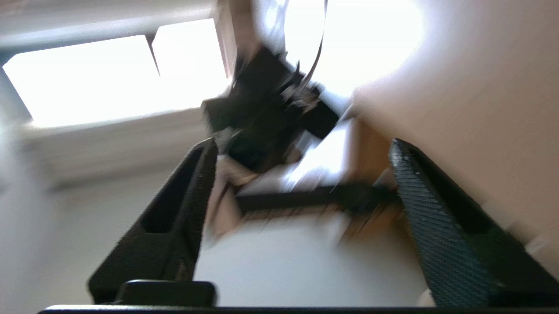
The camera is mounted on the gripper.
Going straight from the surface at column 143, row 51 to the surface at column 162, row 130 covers 0.69 meters.
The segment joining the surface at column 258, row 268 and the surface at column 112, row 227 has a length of 1.33 meters.
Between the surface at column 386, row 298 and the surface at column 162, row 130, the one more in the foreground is the surface at column 386, row 298.
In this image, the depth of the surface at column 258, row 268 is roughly 1.81 meters.
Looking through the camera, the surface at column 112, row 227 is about 2.29 meters away.
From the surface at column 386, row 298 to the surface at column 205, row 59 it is 2.32 meters.
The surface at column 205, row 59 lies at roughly 2.51 meters from the camera.
